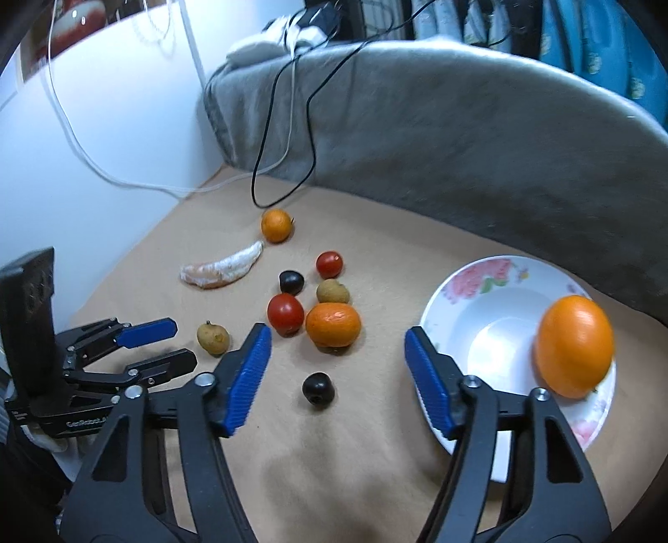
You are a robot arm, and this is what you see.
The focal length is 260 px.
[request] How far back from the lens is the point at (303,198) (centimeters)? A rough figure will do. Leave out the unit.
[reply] 34
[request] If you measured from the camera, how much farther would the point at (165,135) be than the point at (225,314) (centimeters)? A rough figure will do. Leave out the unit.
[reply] 9
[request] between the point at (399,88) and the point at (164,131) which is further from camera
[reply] point at (164,131)
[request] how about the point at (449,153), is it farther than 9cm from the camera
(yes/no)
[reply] yes
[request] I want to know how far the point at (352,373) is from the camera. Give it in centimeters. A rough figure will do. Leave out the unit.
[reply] 18
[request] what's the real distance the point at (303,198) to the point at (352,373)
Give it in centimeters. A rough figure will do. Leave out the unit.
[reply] 24
